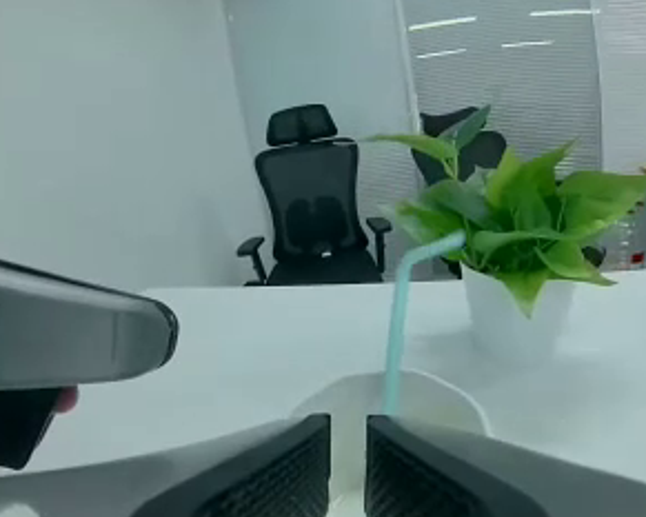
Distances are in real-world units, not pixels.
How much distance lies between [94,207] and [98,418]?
143.5cm

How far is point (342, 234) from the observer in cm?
162.5

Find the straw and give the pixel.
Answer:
[394,329]

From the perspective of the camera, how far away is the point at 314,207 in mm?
1617

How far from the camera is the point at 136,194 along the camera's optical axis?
164.2 centimetres

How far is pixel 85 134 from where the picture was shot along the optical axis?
4.458 feet

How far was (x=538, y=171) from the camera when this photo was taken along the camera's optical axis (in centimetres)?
23.3

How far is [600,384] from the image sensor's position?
8.37 inches

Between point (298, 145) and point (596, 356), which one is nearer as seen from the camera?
point (596, 356)

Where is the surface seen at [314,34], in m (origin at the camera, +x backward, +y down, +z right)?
(-1.807, -1.352, -0.076)

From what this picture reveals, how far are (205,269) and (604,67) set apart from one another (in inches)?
102.95

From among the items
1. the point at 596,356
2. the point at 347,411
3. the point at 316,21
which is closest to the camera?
the point at 347,411

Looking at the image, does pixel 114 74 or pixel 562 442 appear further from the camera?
pixel 114 74

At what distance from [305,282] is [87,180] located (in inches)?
43.78

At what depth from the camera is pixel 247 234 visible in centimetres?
242.0

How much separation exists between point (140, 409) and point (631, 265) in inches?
85.88

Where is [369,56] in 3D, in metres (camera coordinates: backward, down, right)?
(-1.748, -1.169, 0.251)

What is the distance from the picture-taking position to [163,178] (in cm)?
181.0
